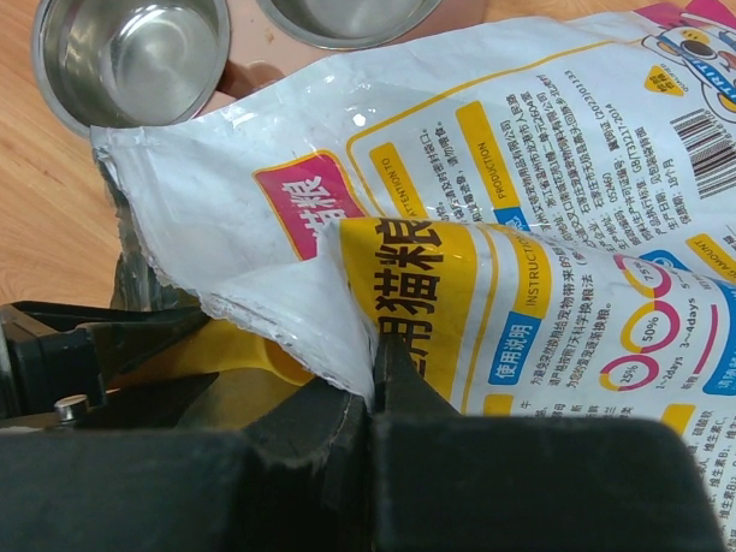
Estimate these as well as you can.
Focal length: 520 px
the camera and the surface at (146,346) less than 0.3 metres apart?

yep

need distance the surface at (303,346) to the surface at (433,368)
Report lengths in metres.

That's roughly 0.056 metres.

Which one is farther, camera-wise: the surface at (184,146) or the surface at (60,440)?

The surface at (184,146) is farther.

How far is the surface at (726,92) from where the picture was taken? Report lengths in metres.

I'd say 0.191 metres.

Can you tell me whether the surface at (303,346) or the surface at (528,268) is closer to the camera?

That's the surface at (303,346).

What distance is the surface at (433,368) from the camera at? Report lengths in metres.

Estimated at 0.147 metres.

